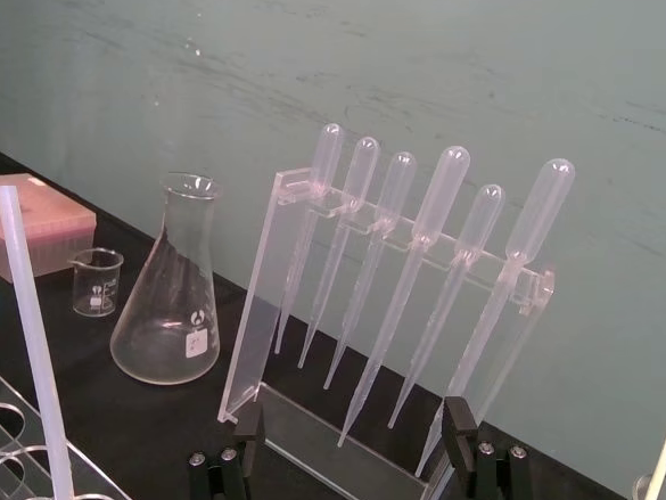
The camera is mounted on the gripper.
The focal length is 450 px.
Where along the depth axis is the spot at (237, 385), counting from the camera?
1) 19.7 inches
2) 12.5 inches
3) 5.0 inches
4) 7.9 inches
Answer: 2)
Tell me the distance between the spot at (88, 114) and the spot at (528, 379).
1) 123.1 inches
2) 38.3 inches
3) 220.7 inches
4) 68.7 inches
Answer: 2)
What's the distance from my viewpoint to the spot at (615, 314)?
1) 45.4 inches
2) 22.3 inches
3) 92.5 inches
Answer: 2)
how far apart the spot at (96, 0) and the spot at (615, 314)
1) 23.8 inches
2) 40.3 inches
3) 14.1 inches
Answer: 2)
